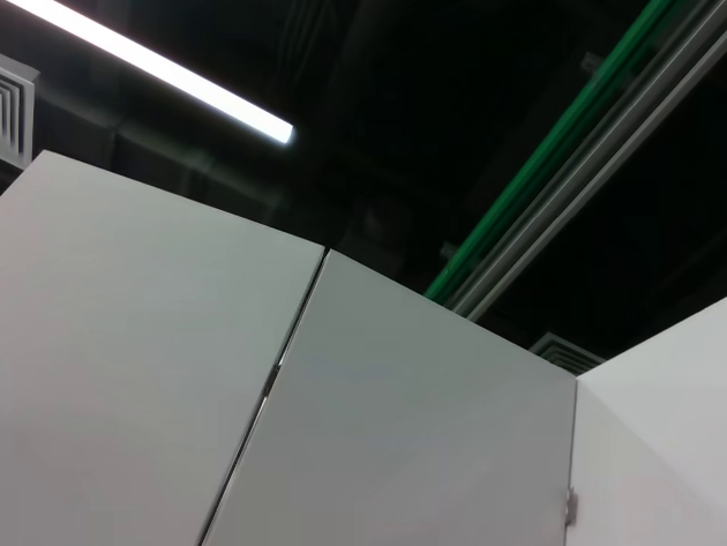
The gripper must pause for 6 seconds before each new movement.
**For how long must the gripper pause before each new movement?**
6 seconds.

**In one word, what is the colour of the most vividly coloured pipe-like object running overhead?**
Green.

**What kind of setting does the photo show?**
It shows an indoor space with pale, upright panels beneath a dark ceiling.

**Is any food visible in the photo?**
No, there is no food visible in the photo.

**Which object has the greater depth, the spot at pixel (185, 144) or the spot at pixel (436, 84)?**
the spot at pixel (185, 144)

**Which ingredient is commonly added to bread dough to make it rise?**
Yeast.

